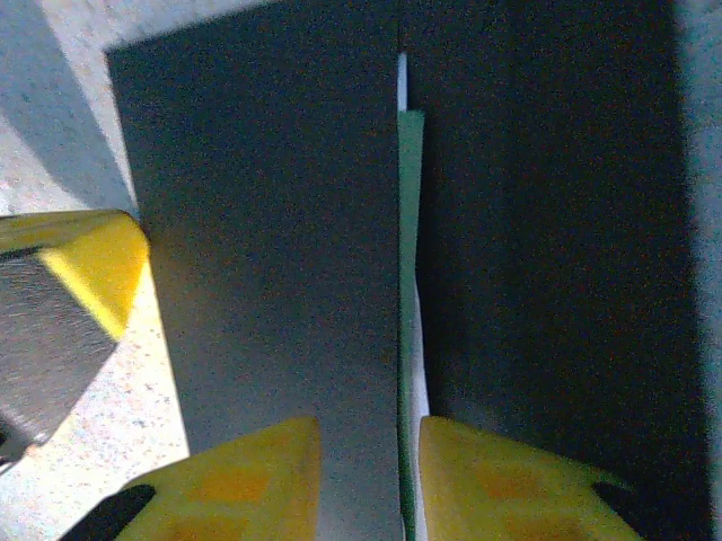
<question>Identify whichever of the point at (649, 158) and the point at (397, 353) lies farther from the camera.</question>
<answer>The point at (397, 353).</answer>
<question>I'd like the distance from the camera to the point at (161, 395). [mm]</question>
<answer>Approximately 182 mm.</answer>
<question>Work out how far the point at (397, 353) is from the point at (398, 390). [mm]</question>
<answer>Approximately 11 mm.</answer>
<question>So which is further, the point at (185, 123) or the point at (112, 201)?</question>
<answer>The point at (112, 201).</answer>
